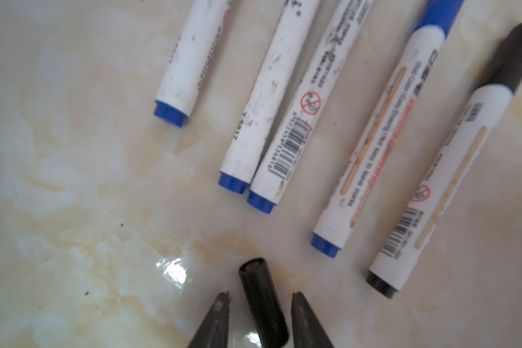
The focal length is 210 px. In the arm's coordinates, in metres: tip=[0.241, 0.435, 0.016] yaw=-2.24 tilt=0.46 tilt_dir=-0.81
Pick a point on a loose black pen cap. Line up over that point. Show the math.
Loose black pen cap: pixel (263, 308)
Going straight down, the gripper lands at: (257, 305)
Error right in the picture ≈ 0.002 m
Error up in the picture ≈ 0.000 m
Picture right, in the arm's axes = (cos(yaw), sin(yaw)) = (cos(-2.24), sin(-2.24)) = (-0.620, -0.784)
Picture up, in the arm's axes = (-sin(yaw), cos(yaw)) = (0.784, -0.620)
Move = error right × picture right + error up × picture up = 0.002 × (-0.620, -0.784) + 0.000 × (0.784, -0.620) = (-0.001, -0.002) m
Target = tip + move = (0.241, 0.435) + (-0.001, -0.002) = (0.240, 0.433) m
Length of the move = √((-0.001)² + (-0.002)²) = 0.002 m
Lined up before moving (within 0.02 m)? 0.002 < 0.02, so yes
